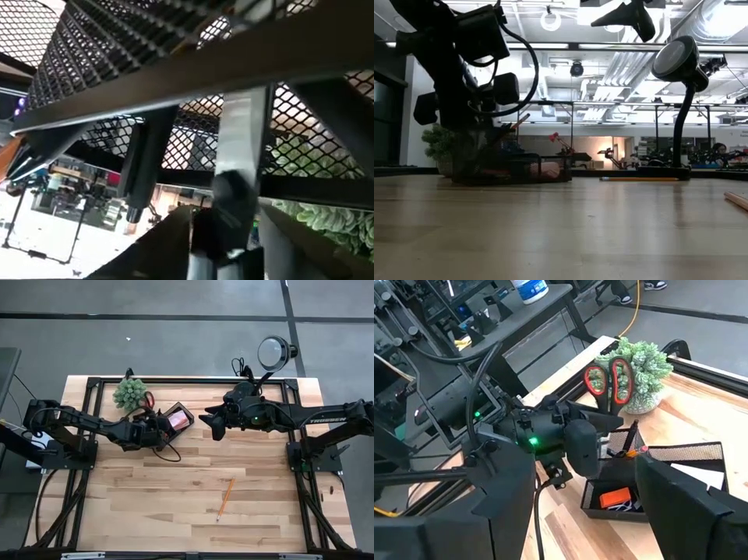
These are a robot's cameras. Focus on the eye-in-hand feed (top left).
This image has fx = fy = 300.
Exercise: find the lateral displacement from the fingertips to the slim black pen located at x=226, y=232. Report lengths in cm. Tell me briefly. Maybe 0.3 cm to the left.
